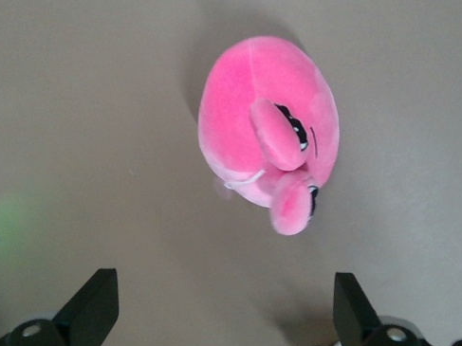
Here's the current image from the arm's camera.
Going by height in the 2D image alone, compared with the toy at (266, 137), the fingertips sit lower.
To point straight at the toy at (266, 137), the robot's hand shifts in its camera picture up.
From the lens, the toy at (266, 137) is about 276 millimetres away.
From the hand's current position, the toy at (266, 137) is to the right.
